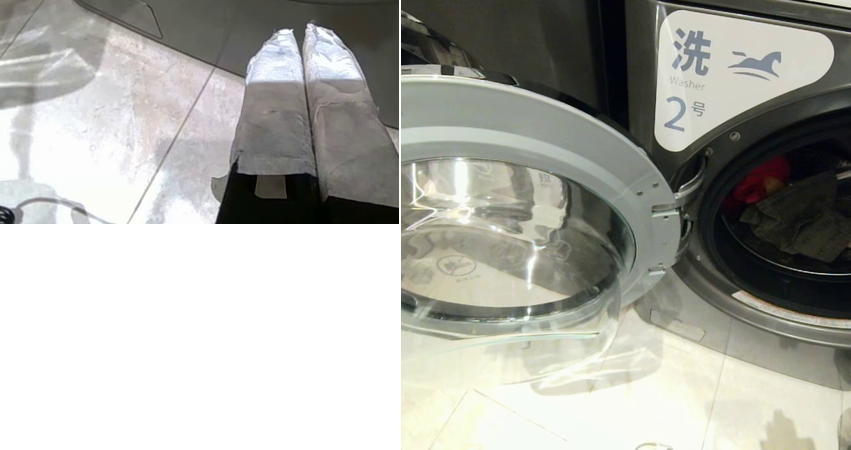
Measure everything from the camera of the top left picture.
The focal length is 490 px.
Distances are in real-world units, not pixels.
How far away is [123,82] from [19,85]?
6.80 inches

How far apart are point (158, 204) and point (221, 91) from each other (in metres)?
0.200

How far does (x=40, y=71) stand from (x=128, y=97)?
0.159 m

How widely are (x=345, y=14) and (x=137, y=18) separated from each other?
36.9cm

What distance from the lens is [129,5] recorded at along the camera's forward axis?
0.743m

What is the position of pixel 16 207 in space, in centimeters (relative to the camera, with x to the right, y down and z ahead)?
(-27.0, 14.0, 78.4)

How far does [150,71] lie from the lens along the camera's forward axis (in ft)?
2.730

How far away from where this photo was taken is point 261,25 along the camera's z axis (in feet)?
1.977

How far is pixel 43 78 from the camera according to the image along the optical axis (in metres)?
0.848

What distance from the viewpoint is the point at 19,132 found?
822 millimetres

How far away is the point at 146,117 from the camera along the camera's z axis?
80.8 cm

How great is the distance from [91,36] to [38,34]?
0.092 m

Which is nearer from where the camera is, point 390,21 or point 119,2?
point 390,21

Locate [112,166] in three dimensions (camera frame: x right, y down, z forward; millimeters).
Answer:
(-131, 81, 788)

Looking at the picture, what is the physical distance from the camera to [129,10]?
2.469 feet

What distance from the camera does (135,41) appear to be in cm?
85.3

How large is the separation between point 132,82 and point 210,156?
18.2 cm

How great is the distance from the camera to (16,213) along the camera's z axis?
0.780m

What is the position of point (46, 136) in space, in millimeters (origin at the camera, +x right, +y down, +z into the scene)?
(-238, 36, 815)
